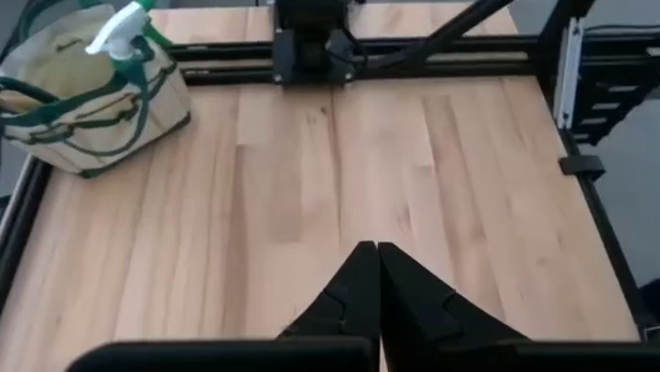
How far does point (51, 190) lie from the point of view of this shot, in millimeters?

I'd say 543 millimeters.

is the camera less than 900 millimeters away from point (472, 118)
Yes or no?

Yes.

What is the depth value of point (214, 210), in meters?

It's about 0.525 meters away.

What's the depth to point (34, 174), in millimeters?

Approximately 539 millimeters.

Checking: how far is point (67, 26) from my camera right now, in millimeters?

510 millimeters.

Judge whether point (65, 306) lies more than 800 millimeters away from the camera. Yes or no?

No.

